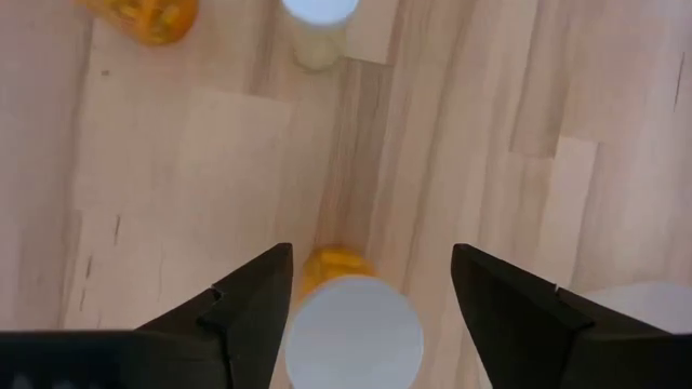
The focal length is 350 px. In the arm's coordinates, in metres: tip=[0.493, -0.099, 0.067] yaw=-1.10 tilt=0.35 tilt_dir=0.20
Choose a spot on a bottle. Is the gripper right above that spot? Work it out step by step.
Bottle: at (157, 21)
Where the gripper would land: (352, 232)
Gap right in the picture ≈ -0.085 m
Gap up in the picture ≈ 0.091 m
Picture right, in the arm's axes = (cos(yaw), sin(yaw)) = (cos(-1.10), sin(-1.10)) = (0.454, -0.891)
Picture up, in the arm's axes = (-sin(yaw), cos(yaw)) = (0.891, 0.454)
Move = gap right × picture right + gap up × picture up = -0.085 × (0.454, -0.891) + 0.091 × (0.891, 0.454) = (0.042, 0.117) m
New position = tip + move = (0.493, -0.099) + (0.042, 0.117) = (0.535, 0.018) m
Distance to move = √(0.042² + 0.117²) = 0.124 m
Lined up (within 0.02 m)? 0.124 ≥ 0.02, so no
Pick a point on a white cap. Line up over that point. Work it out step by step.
White cap: at (354, 344)
Where the gripper would land: (352, 232)
Gap right in the picture ≈ -0.007 m
Gap up in the picture ≈ -0.028 m
Picture right, in the arm's axes = (cos(yaw), sin(yaw)) = (cos(-1.10), sin(-1.10)) = (0.454, -0.891)
Picture up, in the arm's axes = (-sin(yaw), cos(yaw)) = (0.891, 0.454)
Move = gap right × picture right + gap up × picture up = -0.007 × (0.454, -0.891) + (-0.028) × (0.891, 0.454) = (-0.028, -0.006) m
New position = tip + move = (0.493, -0.099) + (-0.028, -0.006) = (0.465, -0.105) m
Distance to move = √((-0.028)² + (-0.006)²) = 0.029 m
Already lined up (within 0.02 m)? 0.029 ≥ 0.02, so no
